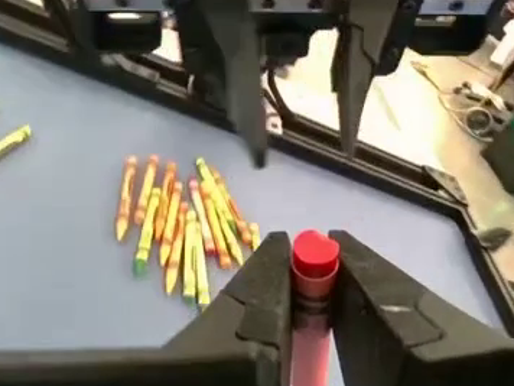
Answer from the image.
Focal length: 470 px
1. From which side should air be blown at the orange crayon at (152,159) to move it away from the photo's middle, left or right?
right
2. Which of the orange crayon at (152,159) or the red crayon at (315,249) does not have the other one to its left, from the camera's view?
the orange crayon
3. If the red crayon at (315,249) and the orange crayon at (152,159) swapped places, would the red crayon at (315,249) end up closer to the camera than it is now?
no
